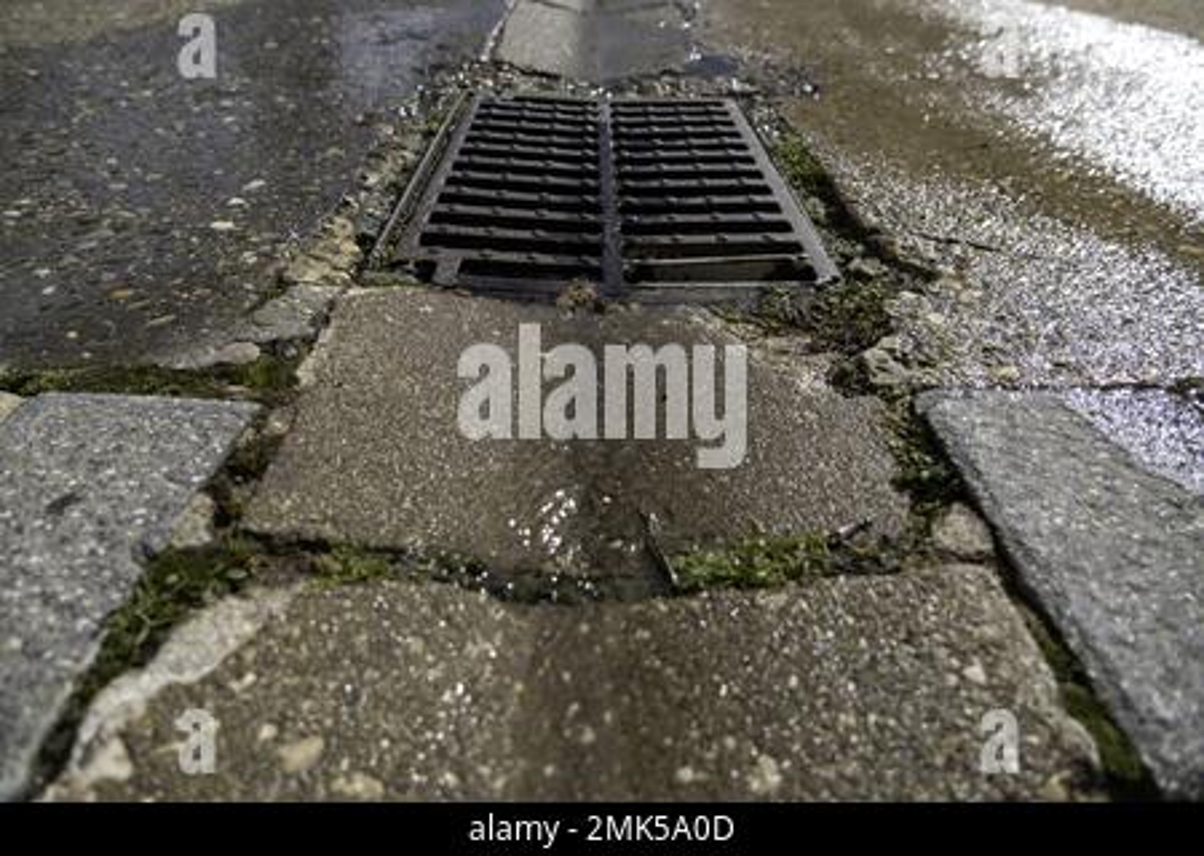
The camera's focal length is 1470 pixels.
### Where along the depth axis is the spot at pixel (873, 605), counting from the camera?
Roughly 0.91 m.

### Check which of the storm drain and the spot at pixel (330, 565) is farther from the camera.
The storm drain.

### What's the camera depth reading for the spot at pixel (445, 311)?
Roughly 1.20 m.

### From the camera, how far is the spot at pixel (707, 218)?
Roughly 1.38 m.

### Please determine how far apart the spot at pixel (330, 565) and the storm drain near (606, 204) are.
Roughly 0.60 m.

